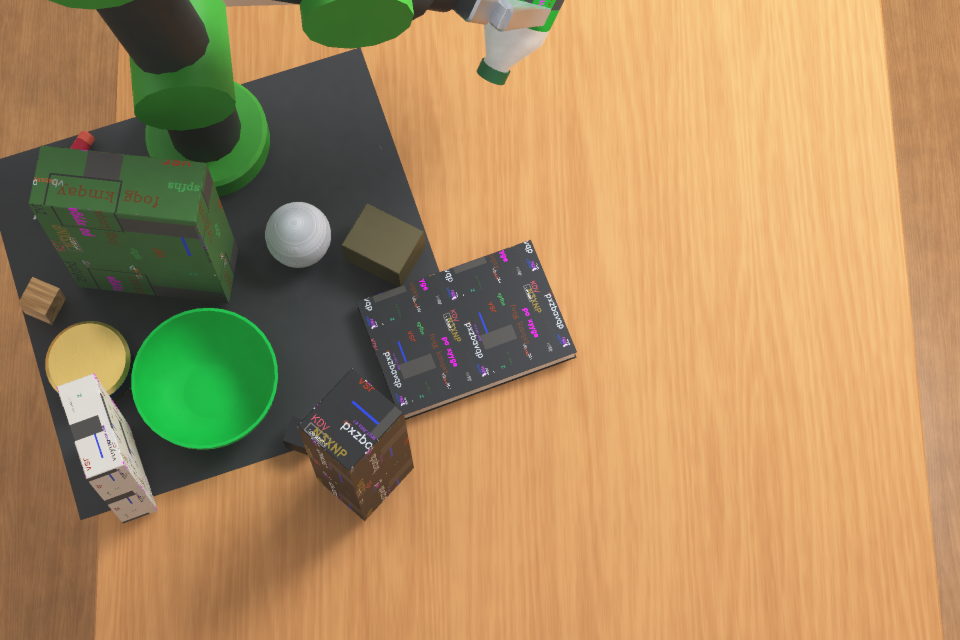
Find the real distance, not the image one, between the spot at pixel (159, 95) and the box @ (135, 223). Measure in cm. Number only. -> 12
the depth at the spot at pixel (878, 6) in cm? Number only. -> 213
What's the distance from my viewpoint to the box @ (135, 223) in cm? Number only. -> 184
